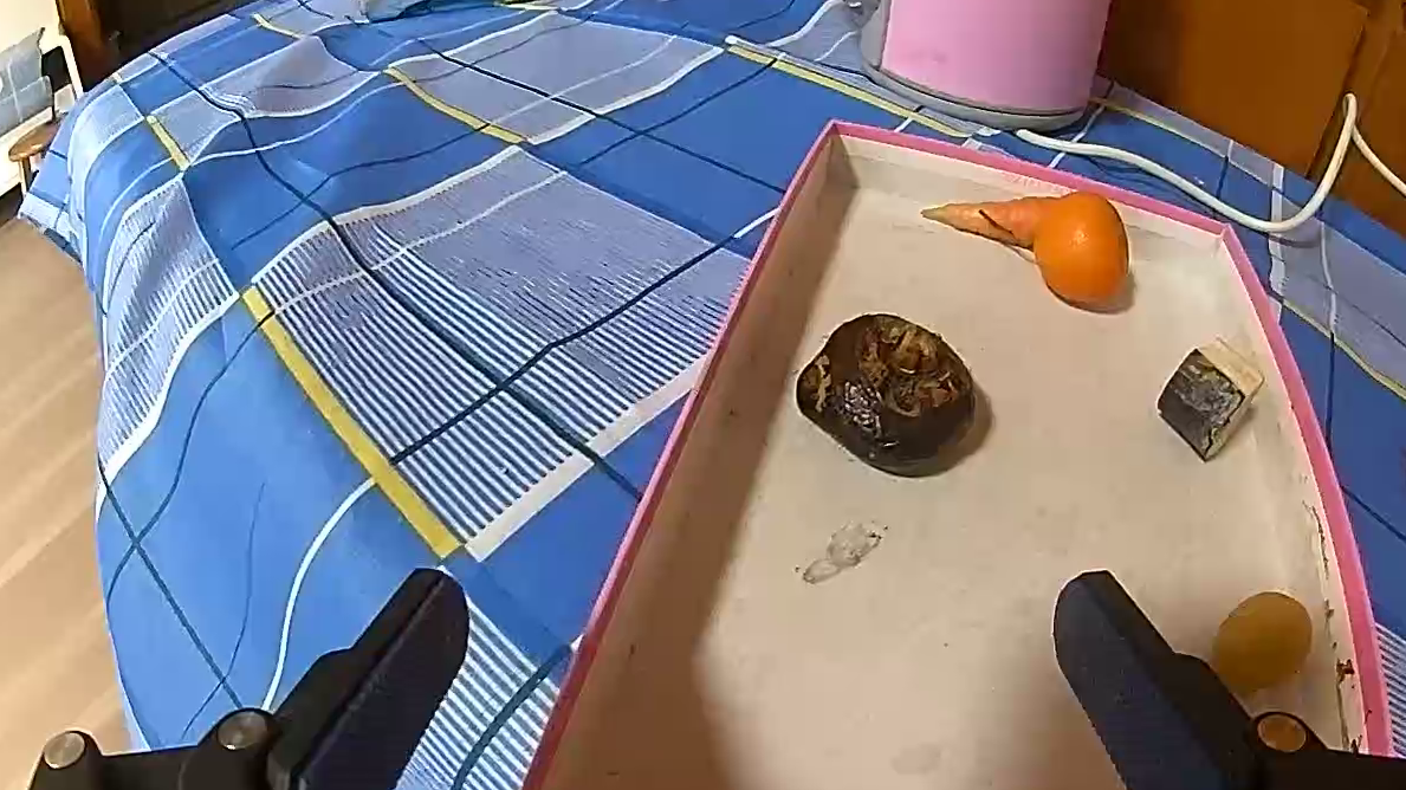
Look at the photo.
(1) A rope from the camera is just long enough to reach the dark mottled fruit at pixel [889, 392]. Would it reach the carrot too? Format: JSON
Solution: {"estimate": "no"}
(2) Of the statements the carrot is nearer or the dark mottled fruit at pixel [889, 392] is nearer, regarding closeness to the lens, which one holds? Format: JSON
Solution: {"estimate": "the dark mottled fruit is nearer"}
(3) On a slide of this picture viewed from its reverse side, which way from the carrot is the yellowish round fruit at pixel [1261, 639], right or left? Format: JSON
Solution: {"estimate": "left"}
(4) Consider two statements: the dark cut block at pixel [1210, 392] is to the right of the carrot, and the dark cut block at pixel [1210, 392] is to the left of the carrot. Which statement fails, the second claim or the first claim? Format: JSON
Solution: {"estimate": "the second claim"}
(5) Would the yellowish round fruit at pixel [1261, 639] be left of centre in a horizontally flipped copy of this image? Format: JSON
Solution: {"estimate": "yes"}
